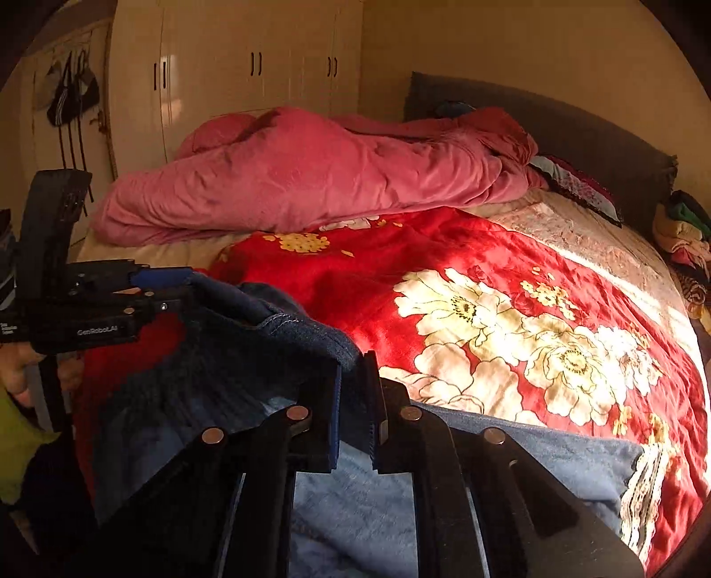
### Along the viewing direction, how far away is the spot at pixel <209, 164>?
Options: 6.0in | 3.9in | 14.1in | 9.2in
14.1in

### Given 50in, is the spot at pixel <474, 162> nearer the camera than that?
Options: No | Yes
Yes

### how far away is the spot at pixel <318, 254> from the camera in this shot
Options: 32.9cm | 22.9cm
32.9cm

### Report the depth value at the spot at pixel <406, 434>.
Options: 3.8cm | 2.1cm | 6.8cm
6.8cm

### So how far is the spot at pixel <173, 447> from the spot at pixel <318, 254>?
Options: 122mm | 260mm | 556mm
260mm

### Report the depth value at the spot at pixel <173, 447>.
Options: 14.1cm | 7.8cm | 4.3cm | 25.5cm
14.1cm

